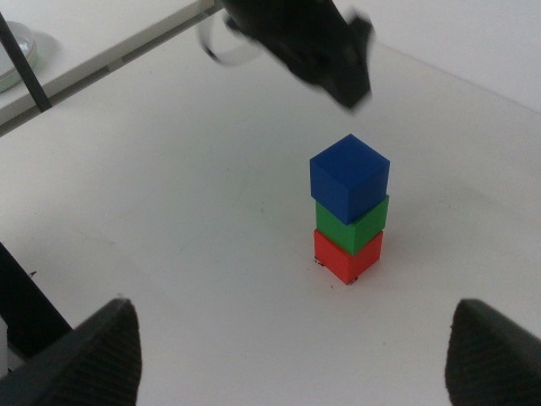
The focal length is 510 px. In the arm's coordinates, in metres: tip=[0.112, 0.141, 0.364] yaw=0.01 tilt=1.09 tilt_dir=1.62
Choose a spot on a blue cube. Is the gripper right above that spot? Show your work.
Blue cube: at (349, 168)
Going straight down, the gripper lands: below the picture
Gap right in the picture ≈ 0.049 m
Gap up in the picture ≈ 0.254 m
Picture right, in the arm's axes = (cos(yaw), sin(yaw)) = (cos(0.01), sin(0.01)) = (1.000, 0.010)
Picture up, in the arm's axes = (-sin(yaw), cos(yaw)) = (-0.010, 1.000)
Move = gap right · picture right + gap up · picture up = 0.049 · (1.000, 0.010) + 0.254 · (-0.010, 1.000) = (0.046, 0.254) m
Target = tip + move = (0.112, 0.141) + (0.046, 0.254) = (0.158, 0.395) m
Length of the move = √(0.046² + 0.254²) = 0.258 m
Lined up (within 0.02 m)? 0.258 ≥ 0.02, so no
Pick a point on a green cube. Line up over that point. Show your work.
Green cube: at (352, 235)
Going straight down, the gripper lands: below the picture
Gap right in the picture ≈ 0.052 m
Gap up in the picture ≈ 0.234 m
Picture right, in the arm's axes = (cos(yaw), sin(yaw)) = (cos(0.01), sin(0.01)) = (1.000, 0.010)
Picture up, in the arm's axes = (-sin(yaw), cos(yaw)) = (-0.010, 1.000)
Move = gap right · picture right + gap up · picture up = 0.052 · (1.000, 0.010) + 0.234 · (-0.010, 1.000) = (0.050, 0.235) m
Target = tip + move = (0.112, 0.141) + (0.050, 0.235) = (0.162, 0.376) m
Length of the move = √(0.050² + 0.235²) = 0.240 m
Lined up before the move (within 0.02 m)? 0.240 ≥ 0.02, so no
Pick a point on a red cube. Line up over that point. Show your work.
Red cube: at (347, 265)
Going straight down, the gripper lands: below the picture
Gap right in the picture ≈ 0.050 m
Gap up in the picture ≈ 0.238 m
Picture right, in the arm's axes = (cos(yaw), sin(yaw)) = (cos(0.01), sin(0.01)) = (1.000, 0.010)
Picture up, in the arm's axes = (-sin(yaw), cos(yaw)) = (-0.010, 1.000)
Move = gap right · picture right + gap up · picture up = 0.050 · (1.000, 0.010) + 0.238 · (-0.010, 1.000) = (0.048, 0.238) m
Target = tip + move = (0.112, 0.141) + (0.048, 0.238) = (0.160, 0.379) m
Length of the move = √(0.048² + 0.238²) = 0.243 m
Lined up before the move (within 0.02 m)? 0.243 ≥ 0.02, so no
